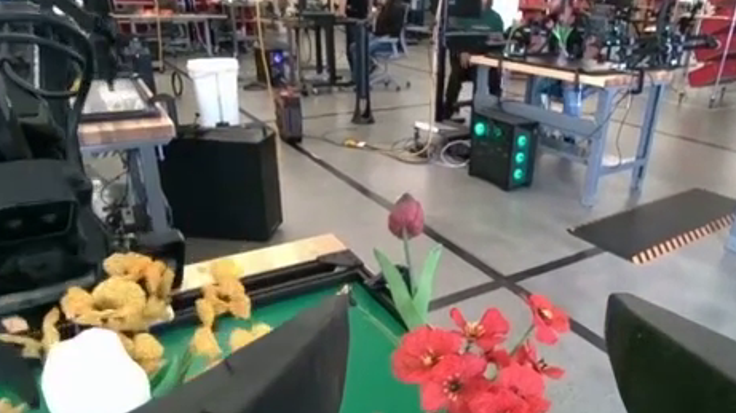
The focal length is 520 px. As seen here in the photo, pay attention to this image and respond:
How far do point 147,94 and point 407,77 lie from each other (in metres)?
4.06

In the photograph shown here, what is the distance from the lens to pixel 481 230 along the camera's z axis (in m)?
3.06

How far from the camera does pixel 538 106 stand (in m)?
3.75

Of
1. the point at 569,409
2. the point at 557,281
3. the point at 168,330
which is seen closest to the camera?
the point at 168,330

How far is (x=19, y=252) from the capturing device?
0.34 meters

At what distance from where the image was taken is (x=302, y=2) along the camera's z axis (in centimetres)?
542.0

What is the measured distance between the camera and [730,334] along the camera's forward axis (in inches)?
79.16

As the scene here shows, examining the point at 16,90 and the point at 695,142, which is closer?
the point at 16,90

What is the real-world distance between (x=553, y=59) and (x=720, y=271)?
175.0 cm

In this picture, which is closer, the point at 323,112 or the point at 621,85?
the point at 621,85

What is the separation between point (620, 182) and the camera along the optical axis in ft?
12.24

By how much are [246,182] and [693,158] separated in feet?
11.93

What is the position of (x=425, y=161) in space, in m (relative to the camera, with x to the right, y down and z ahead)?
(0.485, -0.366, 4.292)

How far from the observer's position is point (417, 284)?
0.48m

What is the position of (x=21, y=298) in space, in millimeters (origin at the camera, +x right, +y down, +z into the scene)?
(-212, 58, 336)

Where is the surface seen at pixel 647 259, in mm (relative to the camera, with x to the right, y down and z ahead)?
(1514, 283, 2657)

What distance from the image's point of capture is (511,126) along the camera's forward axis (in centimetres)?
361.7

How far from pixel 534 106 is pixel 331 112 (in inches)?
99.11

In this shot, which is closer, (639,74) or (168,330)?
(168,330)

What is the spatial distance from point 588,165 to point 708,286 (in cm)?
124.6

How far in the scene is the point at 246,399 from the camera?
64 mm

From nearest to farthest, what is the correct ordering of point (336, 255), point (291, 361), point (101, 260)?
point (291, 361) < point (101, 260) < point (336, 255)

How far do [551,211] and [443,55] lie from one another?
178.3cm
